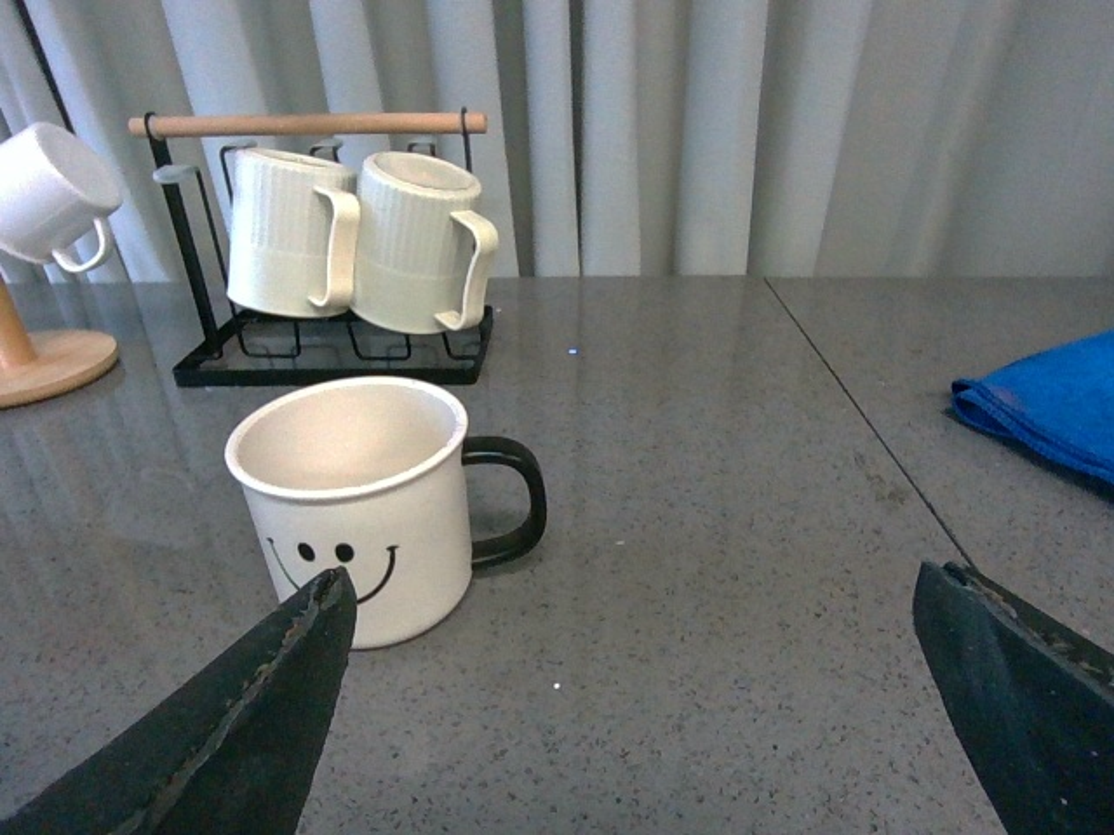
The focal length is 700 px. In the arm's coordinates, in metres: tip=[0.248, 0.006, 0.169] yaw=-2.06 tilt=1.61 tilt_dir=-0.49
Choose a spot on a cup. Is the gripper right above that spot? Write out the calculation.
Cup: at (350, 465)
Spot straight below the gripper: below the picture
Offset right in the picture ≈ -0.110 m
Offset up in the picture ≈ 0.202 m
Picture right, in the arm's axes = (cos(yaw), sin(yaw)) = (cos(-2.06), sin(-2.06)) = (-0.470, -0.883)
Picture up, in the arm's axes = (-sin(yaw), cos(yaw)) = (0.883, -0.470)
Move = offset right × picture right + offset up × picture up = -0.110 × (-0.470, -0.883) + 0.202 × (0.883, -0.470) = (0.230, 0.002) m
Target = tip + move = (0.248, 0.006) + (0.230, 0.002) = (0.478, 0.008) m
Length of the move = √(0.230² + 0.002²) = 0.230 m
Lined up (within 0.02 m)? 0.230 ≥ 0.02, so no
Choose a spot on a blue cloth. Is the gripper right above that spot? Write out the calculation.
Blue cloth: at (1050, 400)
Spot straight below the gripper: below the picture
Offset right in the picture ≈ 0.292 m
Offset up in the picture ≈ 0.307 m
Picture right, in the arm's axes = (cos(yaw), sin(yaw)) = (cos(-2.06), sin(-2.06)) = (-0.470, -0.883)
Picture up, in the arm's axes = (-sin(yaw), cos(yaw)) = (0.883, -0.470)
Move = offset right × picture right + offset up × picture up = 0.292 × (-0.470, -0.883) + 0.307 × (0.883, -0.470) = (0.134, -0.402) m
Target = tip + move = (0.248, 0.006) + (0.134, -0.402) = (0.382, -0.396) m
Length of the move = √(0.134² + (-0.402)²) = 0.424 m
Lined up (within 0.02 m)? 0.424 ≥ 0.02, so no
